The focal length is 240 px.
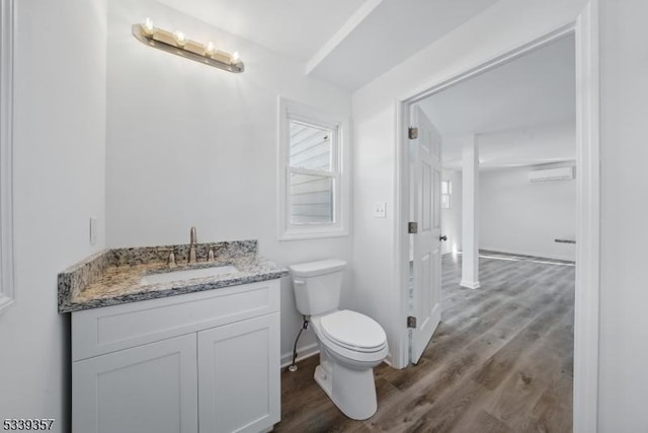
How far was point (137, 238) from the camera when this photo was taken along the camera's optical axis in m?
1.40

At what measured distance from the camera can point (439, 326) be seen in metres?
2.50

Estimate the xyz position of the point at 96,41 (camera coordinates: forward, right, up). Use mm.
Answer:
(1185, -1103, 850)

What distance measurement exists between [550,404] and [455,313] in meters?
1.30

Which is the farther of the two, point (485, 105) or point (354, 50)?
point (485, 105)

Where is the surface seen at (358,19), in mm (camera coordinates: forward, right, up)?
(1446, 207, 1163)

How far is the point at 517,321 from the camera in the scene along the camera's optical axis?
2580 mm

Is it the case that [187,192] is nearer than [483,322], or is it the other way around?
[187,192]

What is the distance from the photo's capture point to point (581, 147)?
986 millimetres

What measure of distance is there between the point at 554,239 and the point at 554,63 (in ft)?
18.6

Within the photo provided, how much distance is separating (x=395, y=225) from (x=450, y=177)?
592 cm

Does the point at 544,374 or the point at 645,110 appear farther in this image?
the point at 544,374

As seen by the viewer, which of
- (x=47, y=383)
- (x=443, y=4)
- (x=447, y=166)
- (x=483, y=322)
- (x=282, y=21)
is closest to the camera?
(x=47, y=383)

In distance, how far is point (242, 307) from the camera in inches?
46.5

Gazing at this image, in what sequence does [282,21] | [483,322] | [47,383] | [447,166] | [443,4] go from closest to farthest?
[47,383] < [443,4] < [282,21] < [483,322] < [447,166]

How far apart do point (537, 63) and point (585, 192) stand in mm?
1495

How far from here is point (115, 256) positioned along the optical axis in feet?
4.40

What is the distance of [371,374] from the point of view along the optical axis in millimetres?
1438

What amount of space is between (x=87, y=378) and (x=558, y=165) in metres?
8.11

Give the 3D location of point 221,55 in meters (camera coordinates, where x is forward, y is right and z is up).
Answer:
(1.57, -0.66, 1.03)

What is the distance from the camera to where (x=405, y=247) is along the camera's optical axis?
6.08 feet

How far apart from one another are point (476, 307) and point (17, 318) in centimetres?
359

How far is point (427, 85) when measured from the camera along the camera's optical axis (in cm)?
160
